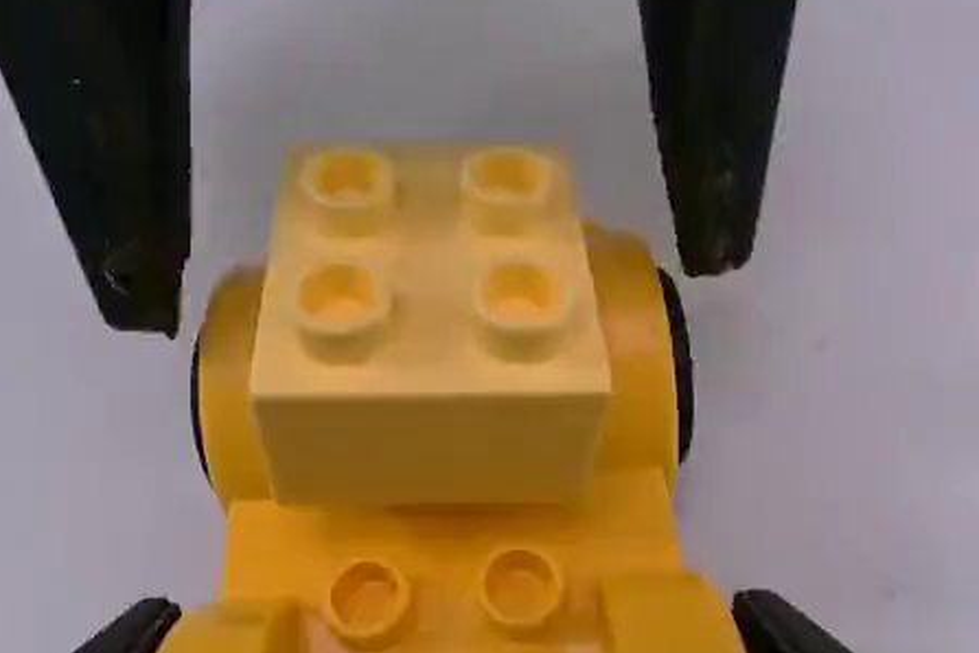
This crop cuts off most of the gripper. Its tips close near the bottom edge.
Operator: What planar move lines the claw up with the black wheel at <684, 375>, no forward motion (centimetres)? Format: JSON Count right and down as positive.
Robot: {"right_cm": 2.8, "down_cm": -2.1}
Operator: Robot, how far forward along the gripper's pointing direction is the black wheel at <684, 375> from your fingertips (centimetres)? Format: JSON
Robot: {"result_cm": 2.4}
